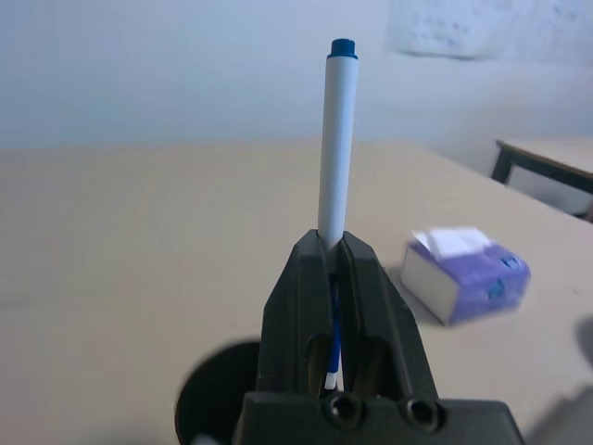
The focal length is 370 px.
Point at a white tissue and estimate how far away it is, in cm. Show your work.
Pixel: (454, 241)
Edges: (424, 245), (486, 236)
Span in pixels = √((486 − 424)² + (245 − 236)²) = 63 px
Physical span ≈ 7.9 cm
Distance from the camera = focal length × physical span / span in pixels = 370 × 7.9 / 63 = 46.4 cm
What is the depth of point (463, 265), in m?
0.400
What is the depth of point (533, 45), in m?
1.282
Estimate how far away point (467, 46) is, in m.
1.199
